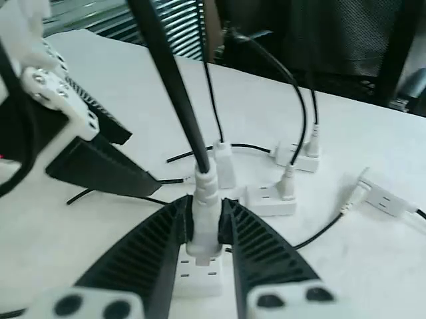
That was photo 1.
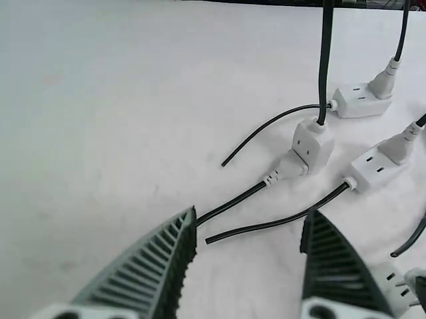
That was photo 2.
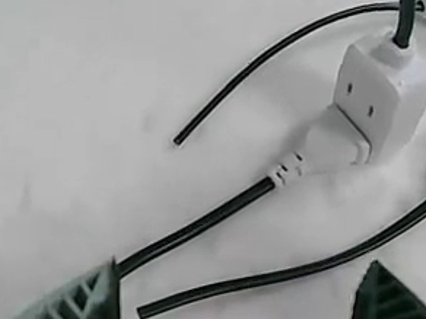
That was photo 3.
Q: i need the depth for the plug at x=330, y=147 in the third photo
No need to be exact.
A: 23cm
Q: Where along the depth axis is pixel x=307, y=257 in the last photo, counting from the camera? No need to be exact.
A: 22cm
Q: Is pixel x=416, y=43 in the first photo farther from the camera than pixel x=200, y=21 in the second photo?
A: Yep
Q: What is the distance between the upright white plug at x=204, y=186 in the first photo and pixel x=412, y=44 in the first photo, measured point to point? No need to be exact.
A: 57cm
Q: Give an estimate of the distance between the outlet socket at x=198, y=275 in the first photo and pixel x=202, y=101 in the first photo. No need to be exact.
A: 28cm
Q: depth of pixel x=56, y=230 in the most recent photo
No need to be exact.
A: 21cm
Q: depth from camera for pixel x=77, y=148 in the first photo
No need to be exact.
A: 13cm
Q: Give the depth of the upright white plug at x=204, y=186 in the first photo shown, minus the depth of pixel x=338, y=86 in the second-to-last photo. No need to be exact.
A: -16cm
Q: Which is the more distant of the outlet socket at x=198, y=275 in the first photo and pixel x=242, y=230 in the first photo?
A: The outlet socket at x=198, y=275 in the first photo
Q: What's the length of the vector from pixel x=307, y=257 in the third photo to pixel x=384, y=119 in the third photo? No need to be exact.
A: 5cm
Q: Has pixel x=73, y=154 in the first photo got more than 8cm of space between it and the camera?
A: Yep
